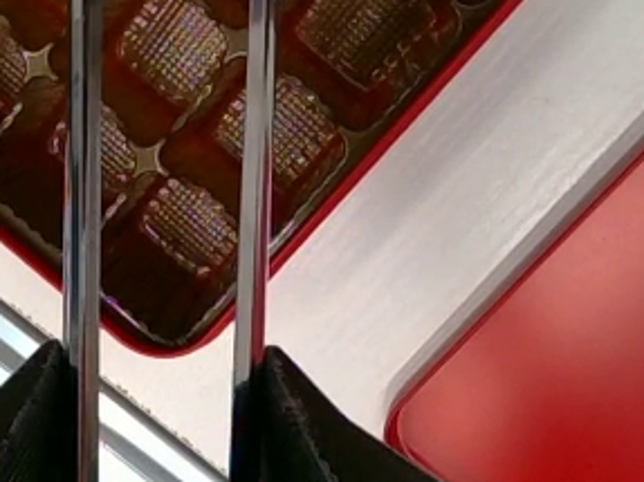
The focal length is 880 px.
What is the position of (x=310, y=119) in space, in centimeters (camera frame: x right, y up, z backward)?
(-0.4, 3.6, -26.9)

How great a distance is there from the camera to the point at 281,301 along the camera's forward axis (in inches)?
12.23

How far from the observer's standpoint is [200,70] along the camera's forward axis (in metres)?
0.270

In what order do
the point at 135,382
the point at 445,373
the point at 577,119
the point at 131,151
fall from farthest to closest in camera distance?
the point at 135,382 > the point at 445,373 > the point at 577,119 > the point at 131,151

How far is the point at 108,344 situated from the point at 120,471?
0.055m

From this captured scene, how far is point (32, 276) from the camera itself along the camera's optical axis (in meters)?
0.320

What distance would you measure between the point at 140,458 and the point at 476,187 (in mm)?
164

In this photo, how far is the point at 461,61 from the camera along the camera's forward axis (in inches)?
8.93

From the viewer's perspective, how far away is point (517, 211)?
29.3 cm

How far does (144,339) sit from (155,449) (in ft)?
0.299

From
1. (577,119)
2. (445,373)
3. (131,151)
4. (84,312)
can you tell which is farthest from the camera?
(445,373)

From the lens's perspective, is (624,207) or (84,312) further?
(624,207)

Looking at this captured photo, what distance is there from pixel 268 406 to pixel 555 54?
7.30 inches

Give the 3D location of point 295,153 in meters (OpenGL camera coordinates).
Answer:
(-0.009, 0.026, -0.269)

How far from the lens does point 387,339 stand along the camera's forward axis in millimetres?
310

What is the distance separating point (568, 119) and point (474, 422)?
10.5 centimetres

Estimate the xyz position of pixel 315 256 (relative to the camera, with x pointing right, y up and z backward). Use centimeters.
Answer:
(-0.3, -0.5, -30.5)

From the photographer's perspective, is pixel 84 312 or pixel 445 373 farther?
pixel 445 373

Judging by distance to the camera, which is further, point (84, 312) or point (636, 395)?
point (636, 395)

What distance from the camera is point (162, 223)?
0.276 m

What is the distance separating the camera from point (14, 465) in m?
0.091

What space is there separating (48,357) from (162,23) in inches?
6.24

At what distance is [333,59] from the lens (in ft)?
0.914
